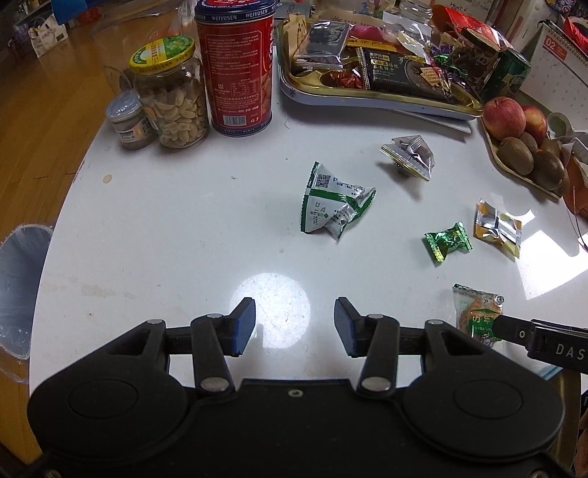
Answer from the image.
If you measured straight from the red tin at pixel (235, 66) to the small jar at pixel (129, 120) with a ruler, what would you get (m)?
0.138 m
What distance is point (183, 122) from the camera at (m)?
0.253 m
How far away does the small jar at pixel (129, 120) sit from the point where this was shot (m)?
0.245 m
